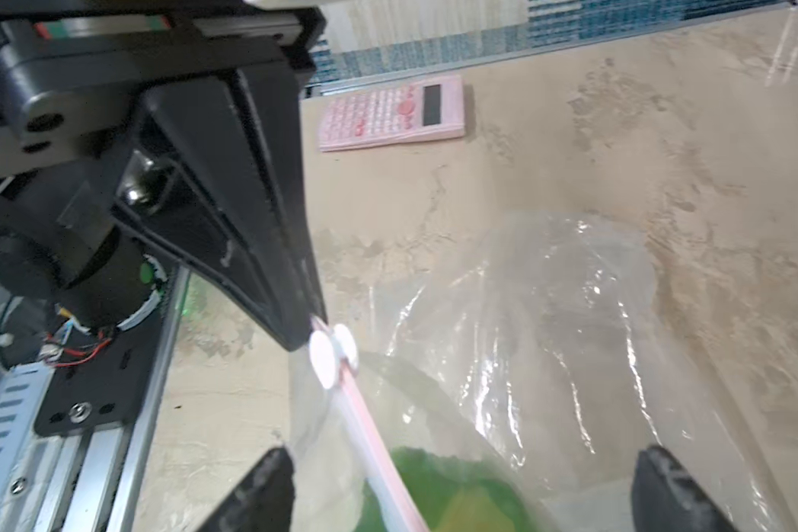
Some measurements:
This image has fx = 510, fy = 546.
With focus locked on the white slider, does the pink calculator sit in front of the focus or behind the focus?
behind the focus
If the camera moved only as far as the pink calculator is away, would it still fall short of the white slider?
no
If you read the image row by row starting at the bottom edge, which of the pink calculator or the white slider comes up first?
the white slider
